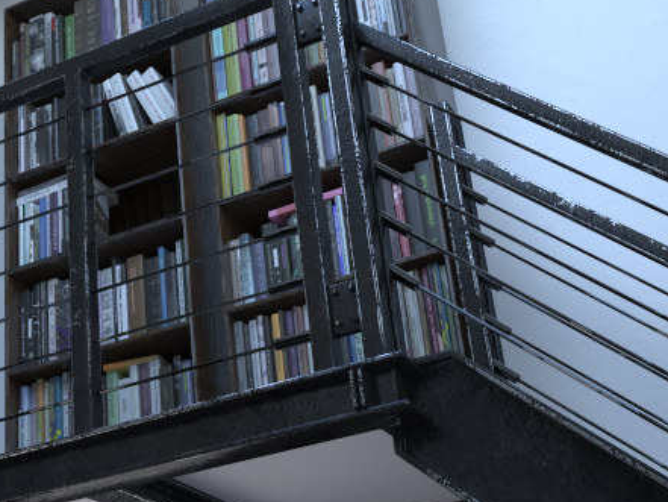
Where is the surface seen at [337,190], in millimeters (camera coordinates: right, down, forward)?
(5, -143, 3181)

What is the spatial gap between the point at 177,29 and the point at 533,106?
29.5 inches

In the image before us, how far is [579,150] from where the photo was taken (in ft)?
10.7

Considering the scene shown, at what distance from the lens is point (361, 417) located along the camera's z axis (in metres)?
2.17

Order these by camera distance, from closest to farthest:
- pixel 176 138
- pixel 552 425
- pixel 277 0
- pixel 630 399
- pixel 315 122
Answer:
1. pixel 552 425
2. pixel 277 0
3. pixel 630 399
4. pixel 315 122
5. pixel 176 138

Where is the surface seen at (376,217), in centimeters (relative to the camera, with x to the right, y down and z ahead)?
(7, -6, 239)

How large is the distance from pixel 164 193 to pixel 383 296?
1.56 meters

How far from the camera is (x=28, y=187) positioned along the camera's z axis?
12.0 feet

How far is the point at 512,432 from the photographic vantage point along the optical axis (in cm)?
216

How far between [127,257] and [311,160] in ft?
3.84

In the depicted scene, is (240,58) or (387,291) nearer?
(387,291)

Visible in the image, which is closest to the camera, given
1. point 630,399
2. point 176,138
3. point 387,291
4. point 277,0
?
point 387,291

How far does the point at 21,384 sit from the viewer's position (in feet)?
11.1

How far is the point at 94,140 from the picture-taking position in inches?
141

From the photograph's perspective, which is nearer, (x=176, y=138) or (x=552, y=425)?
(x=552, y=425)

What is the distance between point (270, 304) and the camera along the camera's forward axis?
10.2 ft

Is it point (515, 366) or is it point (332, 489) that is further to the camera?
point (515, 366)

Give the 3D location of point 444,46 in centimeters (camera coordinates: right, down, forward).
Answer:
(28, -53, 350)

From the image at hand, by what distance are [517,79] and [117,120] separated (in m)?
1.05

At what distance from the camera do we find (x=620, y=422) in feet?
9.75

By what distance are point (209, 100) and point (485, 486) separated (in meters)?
1.56

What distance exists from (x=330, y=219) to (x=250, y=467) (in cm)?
76

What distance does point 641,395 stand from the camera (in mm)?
2975
